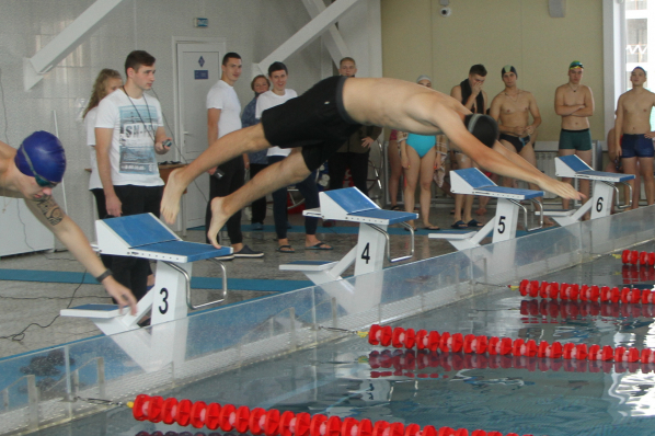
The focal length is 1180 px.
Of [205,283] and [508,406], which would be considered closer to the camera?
[508,406]

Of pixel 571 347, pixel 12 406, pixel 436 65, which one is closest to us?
pixel 12 406

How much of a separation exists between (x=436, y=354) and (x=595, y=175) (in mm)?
4160

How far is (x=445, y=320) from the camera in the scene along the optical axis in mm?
6472

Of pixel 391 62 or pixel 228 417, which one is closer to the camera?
pixel 228 417

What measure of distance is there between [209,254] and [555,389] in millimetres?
1689

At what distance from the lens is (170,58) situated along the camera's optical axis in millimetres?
11089

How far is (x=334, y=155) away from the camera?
1133cm

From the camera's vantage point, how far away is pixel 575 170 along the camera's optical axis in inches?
387

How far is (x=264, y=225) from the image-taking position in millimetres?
11537

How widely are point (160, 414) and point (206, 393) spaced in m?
0.34

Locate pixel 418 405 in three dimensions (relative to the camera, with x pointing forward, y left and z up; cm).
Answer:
(478, -37, -76)

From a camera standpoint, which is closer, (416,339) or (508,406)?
(508,406)

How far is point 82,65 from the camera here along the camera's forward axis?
10.2 meters

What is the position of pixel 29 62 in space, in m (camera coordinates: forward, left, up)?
(9.55, 2.32, 1.21)

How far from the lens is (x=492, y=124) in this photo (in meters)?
5.26

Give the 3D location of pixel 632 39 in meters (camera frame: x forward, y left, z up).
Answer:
(12.53, -3.30, 1.93)

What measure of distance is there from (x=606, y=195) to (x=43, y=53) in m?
4.68

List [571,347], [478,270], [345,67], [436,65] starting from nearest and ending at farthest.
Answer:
[571,347]
[478,270]
[345,67]
[436,65]

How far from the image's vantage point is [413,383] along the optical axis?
517 centimetres

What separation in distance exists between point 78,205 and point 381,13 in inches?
195

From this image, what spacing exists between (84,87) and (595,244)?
449cm

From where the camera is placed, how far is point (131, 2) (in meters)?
10.6
